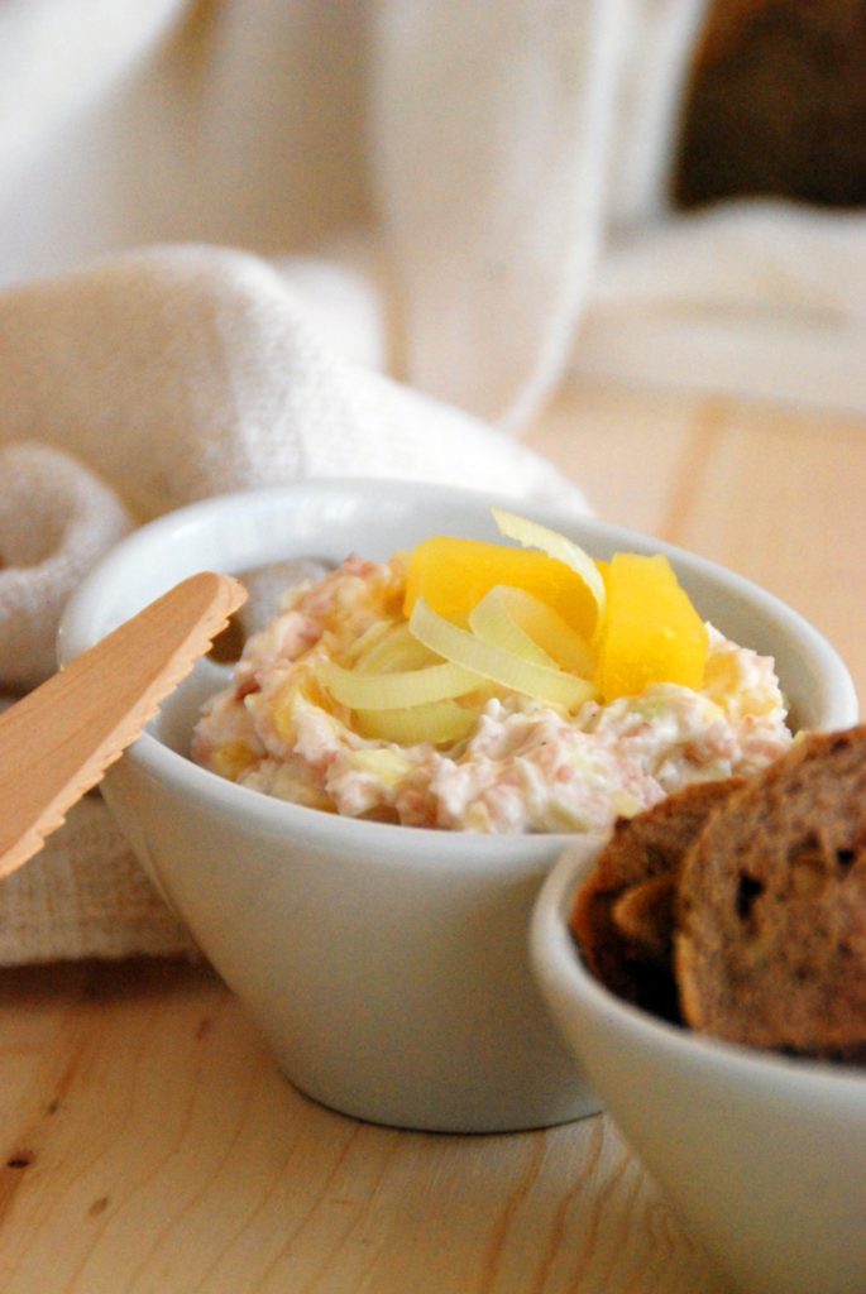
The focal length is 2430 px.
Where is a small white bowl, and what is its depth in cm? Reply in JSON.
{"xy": [372, 895], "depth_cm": 33.6}
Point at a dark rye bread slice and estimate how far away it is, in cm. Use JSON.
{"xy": [641, 897], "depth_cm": 31.5}
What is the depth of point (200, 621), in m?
0.37
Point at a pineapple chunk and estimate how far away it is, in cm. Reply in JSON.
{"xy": [488, 570], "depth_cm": 38.7}
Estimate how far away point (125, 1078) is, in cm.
38.5
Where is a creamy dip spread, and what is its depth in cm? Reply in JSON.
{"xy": [497, 747], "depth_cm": 35.3}
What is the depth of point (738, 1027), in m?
0.30
